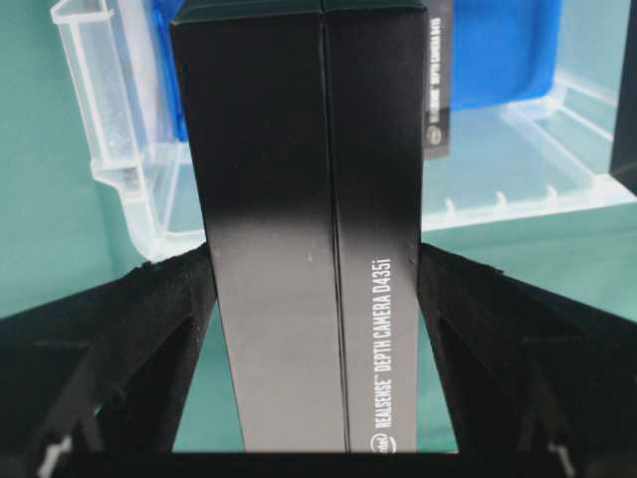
**Question:** I need to know if pixel (485,431) is closer than 6 centimetres to the camera. Write 1 for yes and 0 for no.
**Answer:** 0

**Question:** Find the distance between pixel (200,428) and the camera.
**Answer:** ~61.1 centimetres

**Question:** i need the depth for pixel (528,138)
**Answer:** ~44.0 centimetres

**Question:** Report the depth value at pixel (155,284).
**Answer:** ~12.6 centimetres

**Question:** Guess how far pixel (536,297) is from the lens.
**Answer:** ~11.4 centimetres

**Question:** Can you tell me which is farther away, pixel (211,432) or pixel (263,321)?
**Answer:** pixel (211,432)

**Question:** How far is it from pixel (485,431) over to pixel (263,321)?
**Answer:** ~6.2 centimetres

